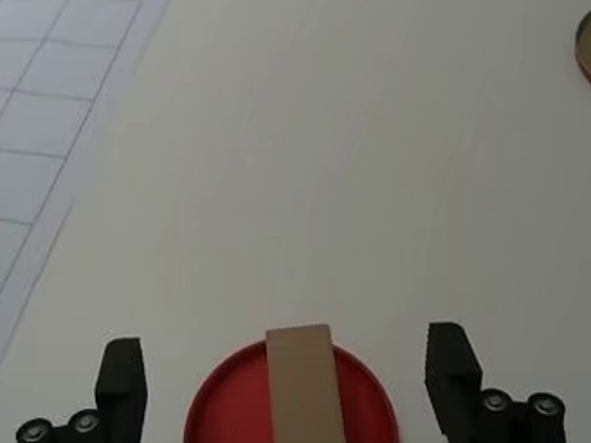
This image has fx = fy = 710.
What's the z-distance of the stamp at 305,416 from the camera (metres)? 0.185 metres
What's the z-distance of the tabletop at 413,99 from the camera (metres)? 0.289 metres
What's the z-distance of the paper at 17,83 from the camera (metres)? 0.310 metres
